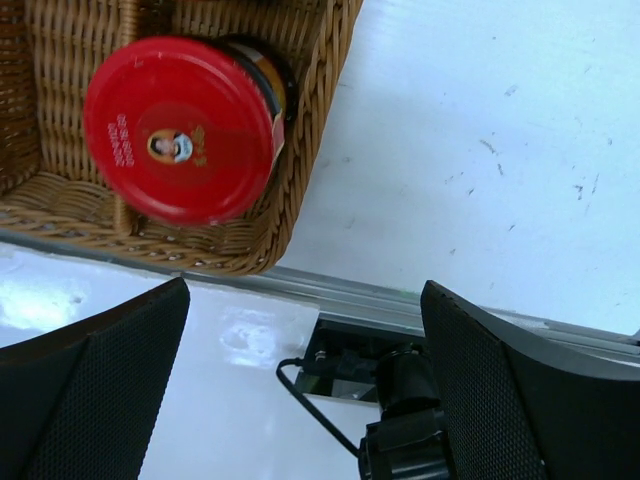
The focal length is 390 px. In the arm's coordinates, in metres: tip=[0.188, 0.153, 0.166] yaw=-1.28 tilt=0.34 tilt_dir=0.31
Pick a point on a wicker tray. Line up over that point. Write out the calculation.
Wicker tray: at (56, 199)
Where the gripper would land: (311, 187)
Offset right in the picture ≈ -0.175 m
Offset up in the picture ≈ -0.019 m
Picture right, in the arm's axes = (cos(yaw), sin(yaw)) = (cos(-1.28), sin(-1.28)) = (0.287, -0.958)
Picture up, in the arm's axes = (-sin(yaw), cos(yaw)) = (0.958, 0.287)
Move = offset right · picture right + offset up · picture up = -0.175 · (0.287, -0.958) + (-0.019) · (0.958, 0.287) = (-0.068, 0.162) m
Goal = tip + move = (0.188, 0.153) + (-0.068, 0.162) = (0.120, 0.315) m
Distance to move = √((-0.068)² + 0.162²) = 0.176 m
Already lined up (within 0.02 m)? 0.176 ≥ 0.02, so no
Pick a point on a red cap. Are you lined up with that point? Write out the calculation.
Red cap: at (181, 130)
Where the gripper would land: (311, 187)
Offset right in the picture ≈ -0.040 m
Offset up in the picture ≈ 0.057 m
Picture right, in the arm's axes = (cos(yaw), sin(yaw)) = (cos(-1.28), sin(-1.28)) = (0.287, -0.958)
Picture up, in the arm's axes = (-sin(yaw), cos(yaw)) = (0.958, 0.287)
Move = offset right · picture right + offset up · picture up = -0.040 · (0.287, -0.958) + 0.057 · (0.958, 0.287) = (0.043, 0.055) m
Goal = tip + move = (0.188, 0.153) + (0.043, 0.055) = (0.231, 0.208) m
Distance to move = √(0.043² + 0.055²) = 0.070 m
Lined up (within 0.02 m)? 0.070 ≥ 0.02, so no
